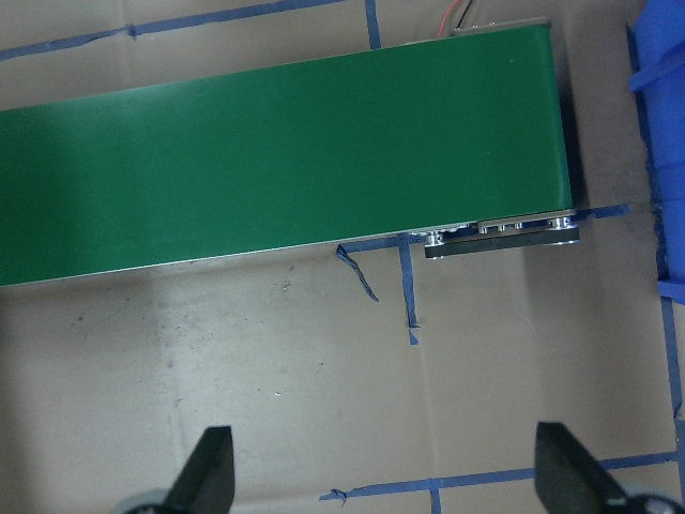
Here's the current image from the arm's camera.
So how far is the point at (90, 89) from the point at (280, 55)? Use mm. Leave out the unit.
192

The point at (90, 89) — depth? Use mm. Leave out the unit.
491

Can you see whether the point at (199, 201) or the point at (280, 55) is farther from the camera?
point at (280, 55)

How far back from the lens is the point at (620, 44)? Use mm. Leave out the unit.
463

